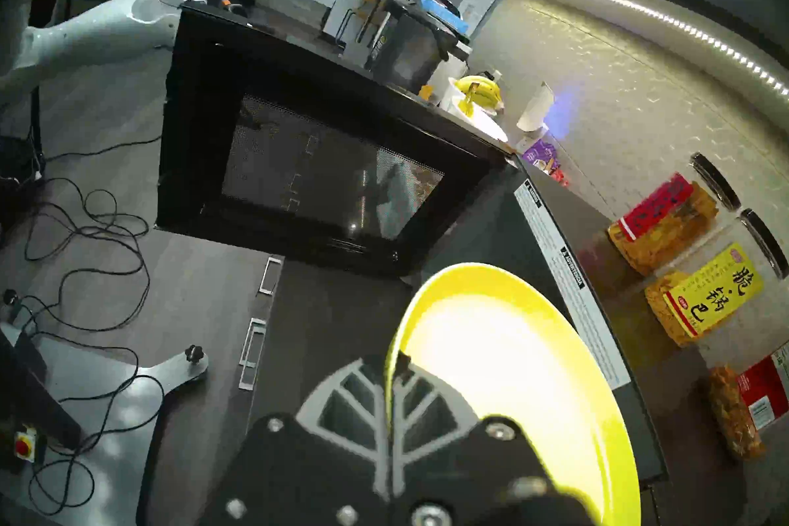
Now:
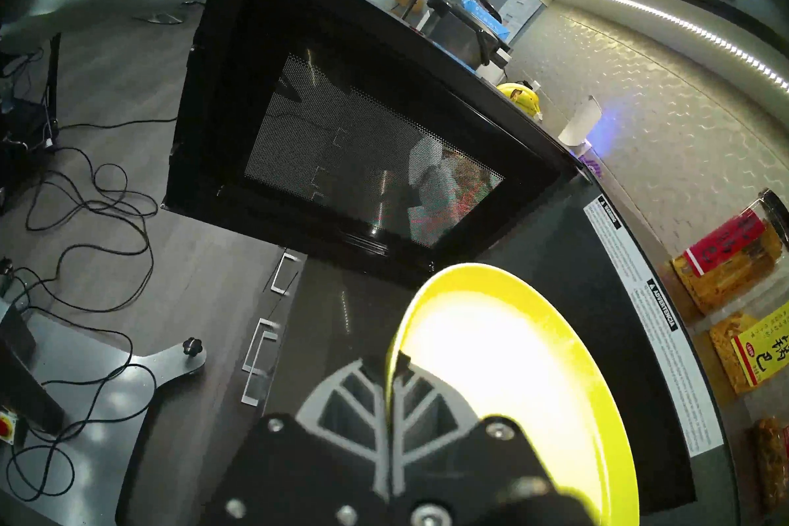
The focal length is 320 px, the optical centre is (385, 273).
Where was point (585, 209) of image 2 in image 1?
[515, 192]
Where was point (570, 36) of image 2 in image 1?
[526, 23]
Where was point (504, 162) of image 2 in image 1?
[442, 162]
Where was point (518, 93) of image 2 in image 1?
[476, 85]
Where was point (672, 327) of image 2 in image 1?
[580, 286]
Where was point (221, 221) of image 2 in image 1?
[206, 235]
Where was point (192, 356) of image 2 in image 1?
[195, 362]
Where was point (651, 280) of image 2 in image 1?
[564, 248]
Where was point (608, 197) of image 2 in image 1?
[532, 181]
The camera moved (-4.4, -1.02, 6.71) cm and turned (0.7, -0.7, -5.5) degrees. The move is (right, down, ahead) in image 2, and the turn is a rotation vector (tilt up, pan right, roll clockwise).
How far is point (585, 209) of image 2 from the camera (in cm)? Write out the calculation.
Same point in image 1: (515, 192)
Lens distortion: too large to triangulate
Estimated depth ≈ 35.9 cm
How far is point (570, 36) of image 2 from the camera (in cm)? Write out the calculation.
Same point in image 1: (526, 23)
Lens distortion: too large to triangulate
Estimated depth ≈ 112.4 cm
